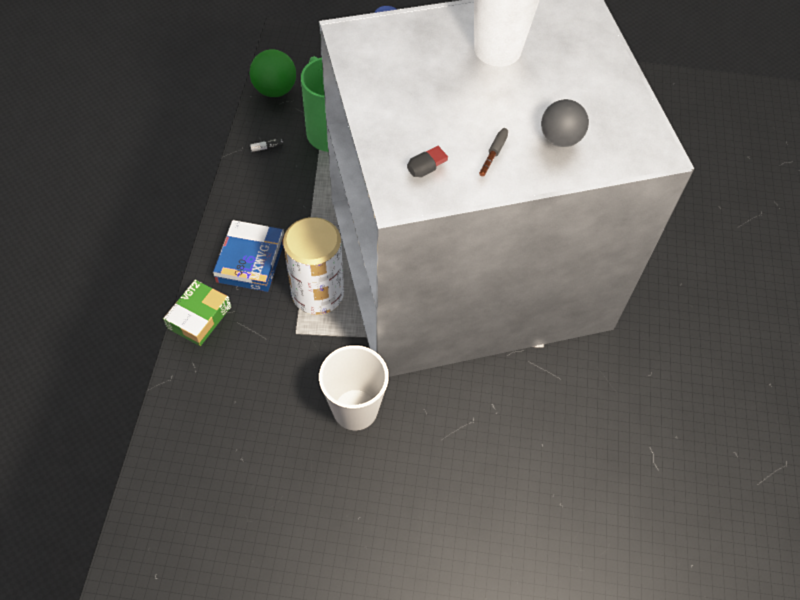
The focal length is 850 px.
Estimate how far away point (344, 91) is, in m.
0.843
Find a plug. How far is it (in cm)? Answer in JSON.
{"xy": [426, 162], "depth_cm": 78.0}
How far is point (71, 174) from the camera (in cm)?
203.5
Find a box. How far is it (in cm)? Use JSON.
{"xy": [197, 312], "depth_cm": 103.5}
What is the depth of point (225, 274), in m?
1.066
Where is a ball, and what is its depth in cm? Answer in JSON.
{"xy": [564, 123], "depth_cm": 77.8}
